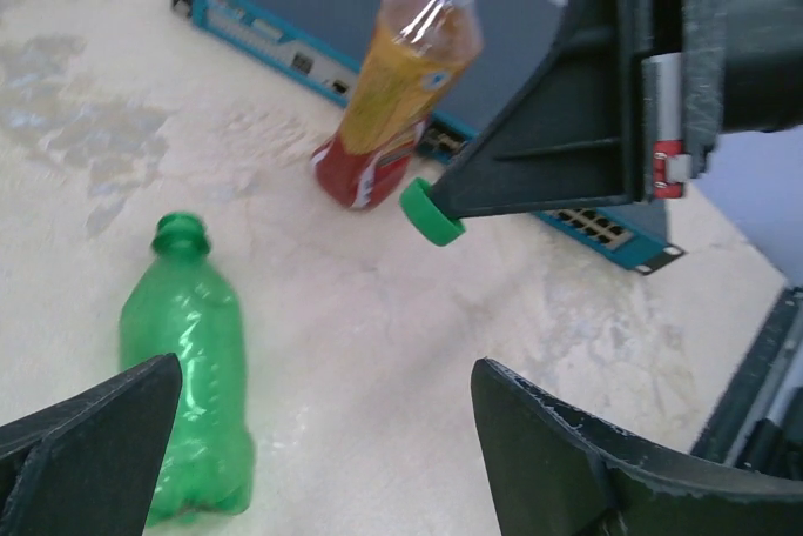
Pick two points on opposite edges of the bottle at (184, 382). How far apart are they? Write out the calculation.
Real size ≈ 15.4 cm
Endpoints: (169, 215), (197, 511)
Apparent size = √((197 − 169)² + (511 − 215)²) = 297 px
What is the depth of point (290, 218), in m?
0.36
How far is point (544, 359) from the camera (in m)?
0.38
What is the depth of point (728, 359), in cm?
45.3
